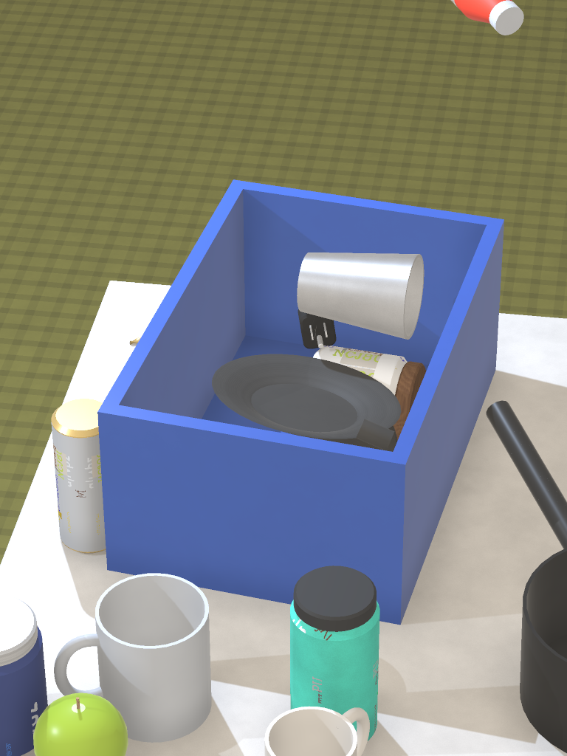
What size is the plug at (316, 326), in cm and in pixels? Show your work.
True size ≈ 3.0 cm
Edge pixels: (301, 329), (334, 324)
Size in pixels = sqrt((334 - 301)^2 + (329 - 324)^2) = 33 px
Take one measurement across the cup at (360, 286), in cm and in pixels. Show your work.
True size ≈ 6.4 cm
Edge pixels: (355, 325), (365, 253)
Size in pixels = sqrt((365 - 355)^2 + (325 - 253)^2) = 73 px
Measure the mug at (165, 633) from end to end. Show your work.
True size ≈ 11.4 cm
Edge pixels: (117, 709), (196, 587)
Size in pixels = sqrt((196 - 117)^2 + (709 - 587)^2) = 145 px
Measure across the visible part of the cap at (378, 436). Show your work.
True size ≈ 2.7 cm
Edge pixels: (360, 428), (389, 441)
Size in pixels = sqrt((389 - 360)^2 + (441 - 428)^2) = 32 px
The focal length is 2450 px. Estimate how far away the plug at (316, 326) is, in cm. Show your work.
Distance = focal length * true size / size in pixels = 2450 * 3.0 / 33 = 222.7 cm
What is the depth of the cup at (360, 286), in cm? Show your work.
Distance = focal length * true size / size in pixels = 2450 * 6.4 / 73 = 214.8 cm
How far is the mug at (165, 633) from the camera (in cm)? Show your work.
Distance = focal length * true size / size in pixels = 2450 * 11.4 / 145 = 192.6 cm
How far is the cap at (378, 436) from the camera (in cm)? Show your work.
Distance = focal length * true size / size in pixels = 2450 * 2.7 / 32 = 206.7 cm
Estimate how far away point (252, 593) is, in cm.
207.4
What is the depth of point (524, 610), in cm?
191.8
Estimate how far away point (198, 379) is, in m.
2.24
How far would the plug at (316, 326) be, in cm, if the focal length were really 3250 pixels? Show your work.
Distance = focal length * true size / size in pixels = 3250 * 3.0 / 33 = 295.5 cm
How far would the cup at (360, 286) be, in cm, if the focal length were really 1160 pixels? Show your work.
Distance = focal length * true size / size in pixels = 1160 * 6.4 / 73 = 101.7 cm
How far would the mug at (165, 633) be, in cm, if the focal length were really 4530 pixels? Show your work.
Distance = focal length * true size / size in pixels = 4530 * 11.4 / 145 = 356.2 cm
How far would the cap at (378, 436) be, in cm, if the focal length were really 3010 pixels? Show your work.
Distance = focal length * true size / size in pixels = 3010 * 2.7 / 32 = 254.0 cm
